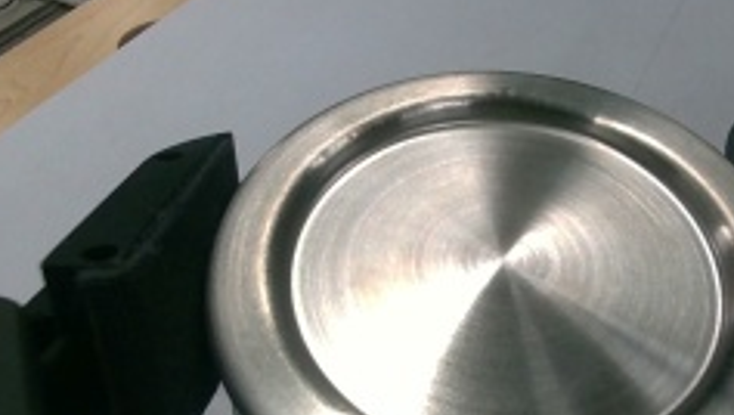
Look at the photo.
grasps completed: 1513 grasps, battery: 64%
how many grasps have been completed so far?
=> 1513 grasps
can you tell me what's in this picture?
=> a close-up of a round, shiny metal object, with dark gripper parts at the edges and a pale surface behind it.
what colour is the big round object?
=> it's silver.
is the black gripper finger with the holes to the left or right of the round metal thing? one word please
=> left
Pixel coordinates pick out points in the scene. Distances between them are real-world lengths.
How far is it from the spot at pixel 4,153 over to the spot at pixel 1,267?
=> 8.8 centimeters
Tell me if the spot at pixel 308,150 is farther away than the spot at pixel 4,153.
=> no
